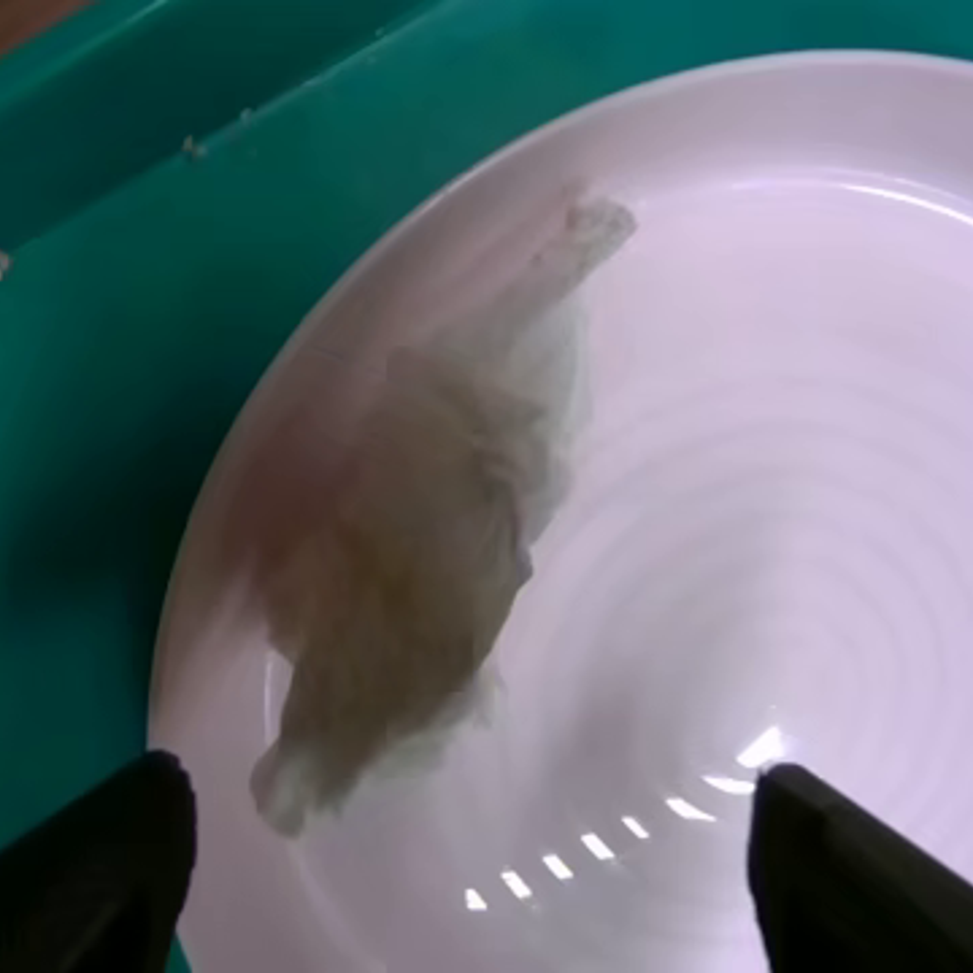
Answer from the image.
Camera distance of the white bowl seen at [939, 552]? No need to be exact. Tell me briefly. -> Around 14 cm.
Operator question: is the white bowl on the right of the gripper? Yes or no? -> Yes.
